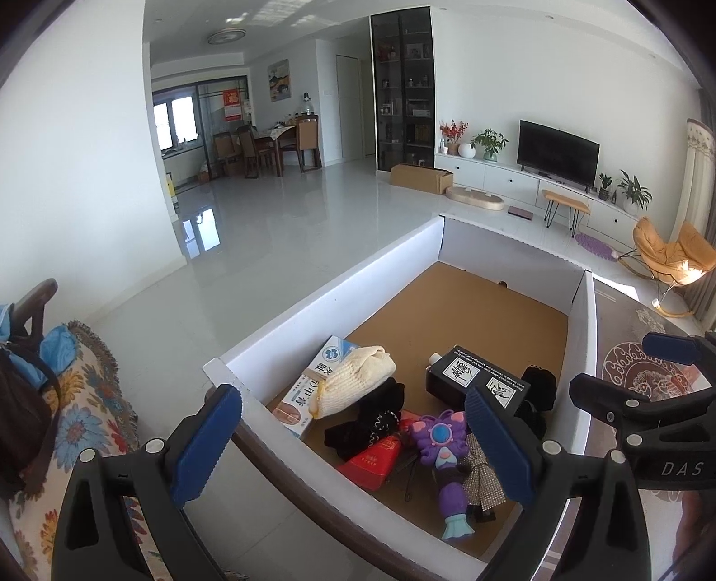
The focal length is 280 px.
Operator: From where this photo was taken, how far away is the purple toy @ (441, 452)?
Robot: 0.21 m.
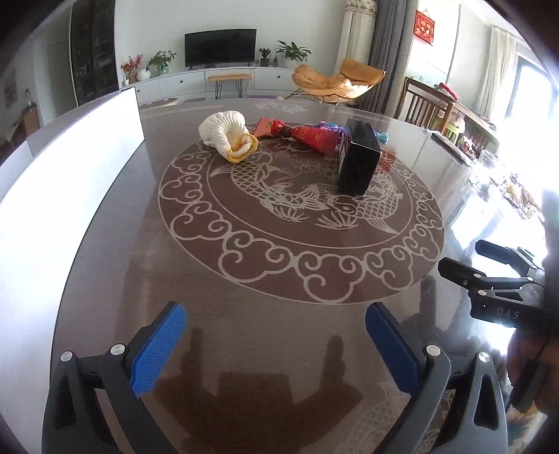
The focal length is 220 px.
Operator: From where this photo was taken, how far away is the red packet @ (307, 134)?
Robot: 0.26 m.
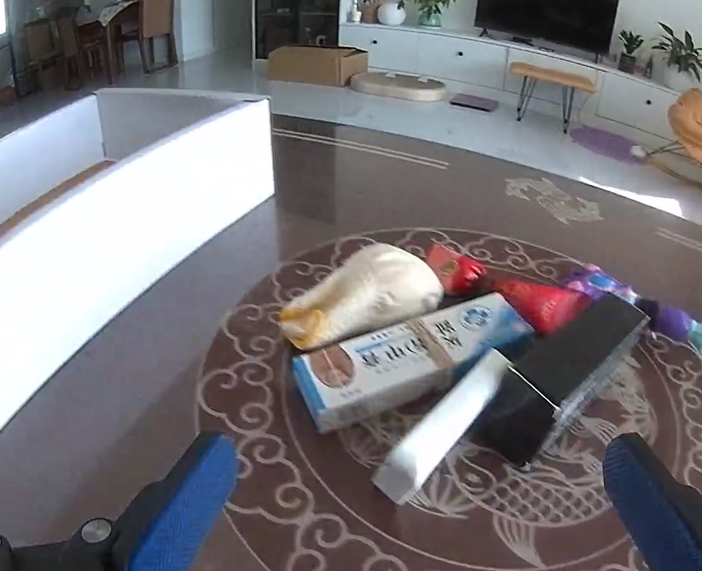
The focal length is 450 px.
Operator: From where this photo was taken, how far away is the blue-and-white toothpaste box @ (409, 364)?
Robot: 0.23 m.
